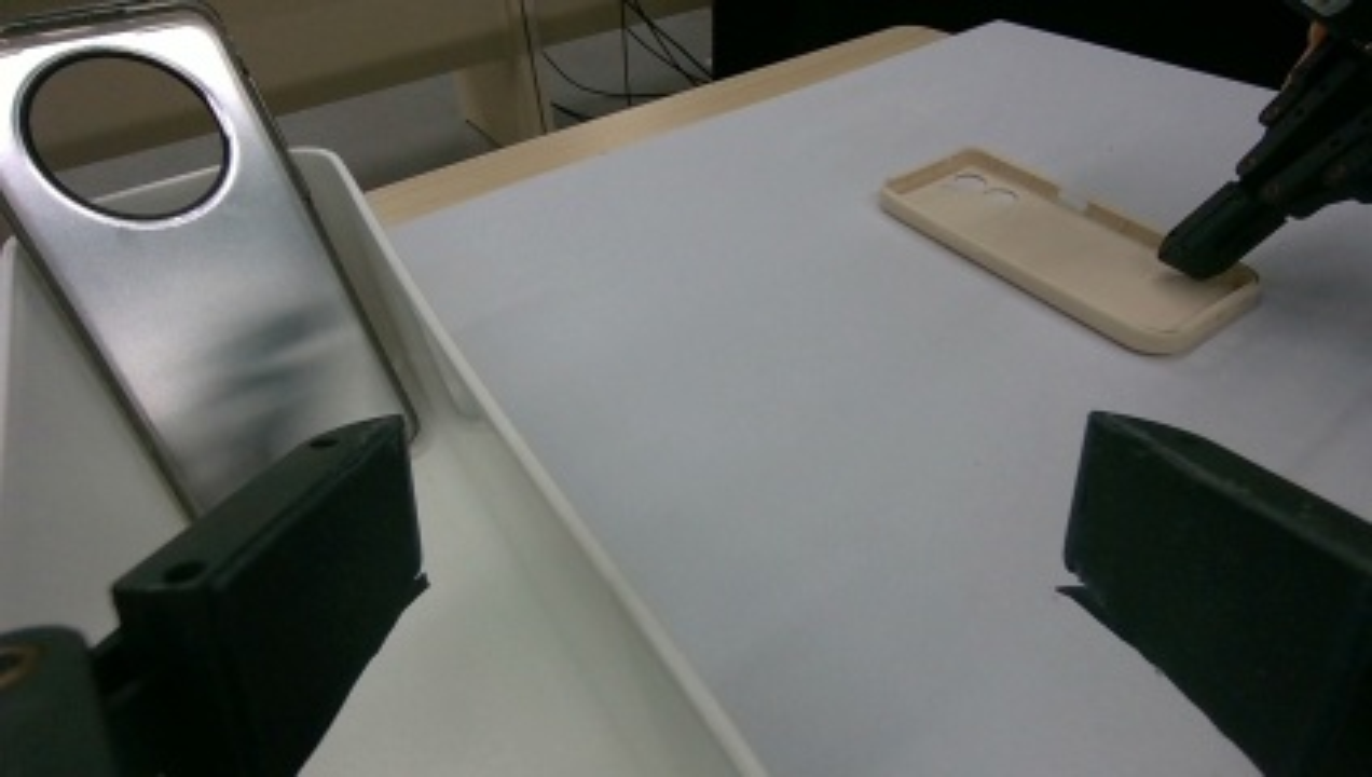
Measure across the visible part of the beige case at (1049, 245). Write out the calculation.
Physical size ≈ 17.2 cm
Edge pixels: (898, 178), (1223, 323)
Apparent size = sqrt((1223 - 898)^2 + (323 - 178)^2) = 356 px
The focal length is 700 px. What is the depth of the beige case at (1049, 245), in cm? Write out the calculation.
Depth = focal length * physical size / apparent size = 700 * 17.2 / 356 = 33.8 cm
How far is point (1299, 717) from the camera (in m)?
0.062
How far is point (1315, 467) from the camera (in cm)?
24.8
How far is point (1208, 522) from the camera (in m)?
0.071
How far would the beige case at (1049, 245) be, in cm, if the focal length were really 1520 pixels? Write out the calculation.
Depth = focal length * physical size / apparent size = 1520 * 17.2 / 356 = 73.4 cm
